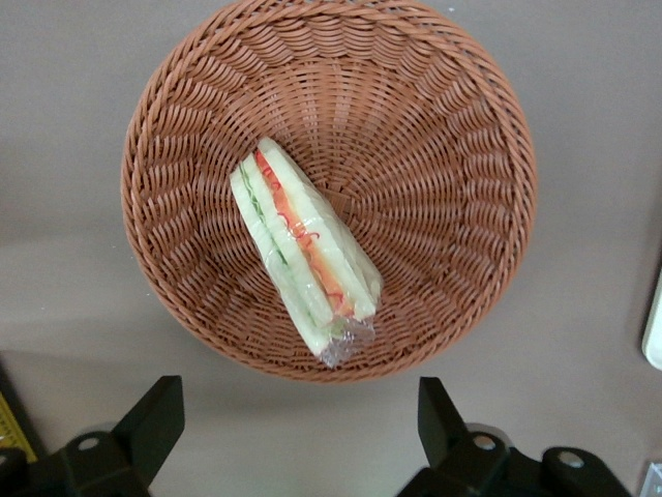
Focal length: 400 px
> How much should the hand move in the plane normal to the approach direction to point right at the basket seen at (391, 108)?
5.5 cm right, 13.5 cm up
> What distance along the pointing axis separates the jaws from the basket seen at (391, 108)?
Around 15.4 cm
